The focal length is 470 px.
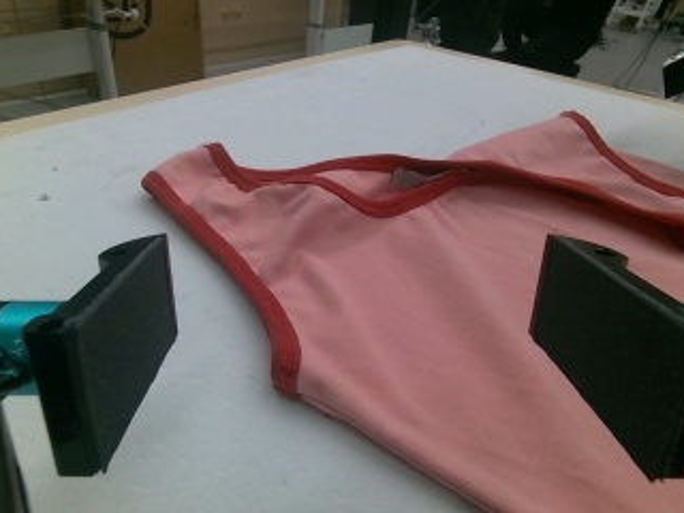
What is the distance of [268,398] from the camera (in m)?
0.150

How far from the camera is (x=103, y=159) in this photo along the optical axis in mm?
272

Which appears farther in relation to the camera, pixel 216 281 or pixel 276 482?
pixel 216 281

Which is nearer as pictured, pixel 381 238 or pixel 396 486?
pixel 396 486

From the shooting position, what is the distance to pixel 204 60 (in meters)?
2.097

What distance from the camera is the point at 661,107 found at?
493 millimetres

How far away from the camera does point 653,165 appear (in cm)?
34.0

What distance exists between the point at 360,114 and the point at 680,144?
0.268 m

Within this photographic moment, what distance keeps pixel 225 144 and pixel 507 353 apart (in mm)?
221

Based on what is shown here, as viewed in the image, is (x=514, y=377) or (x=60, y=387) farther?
(x=514, y=377)

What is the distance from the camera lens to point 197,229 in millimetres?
210

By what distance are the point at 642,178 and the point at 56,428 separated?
330mm

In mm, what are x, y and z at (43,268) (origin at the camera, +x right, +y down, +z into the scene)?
(-126, 5, 187)

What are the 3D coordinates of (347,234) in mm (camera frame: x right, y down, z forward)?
(2, -11, 230)

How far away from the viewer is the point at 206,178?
0.824 ft

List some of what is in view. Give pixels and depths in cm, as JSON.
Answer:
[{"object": "red-edged armhole", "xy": [272, 321], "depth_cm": 16.7}]

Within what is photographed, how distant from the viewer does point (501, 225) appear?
25.8 centimetres

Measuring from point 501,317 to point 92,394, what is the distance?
16.4cm
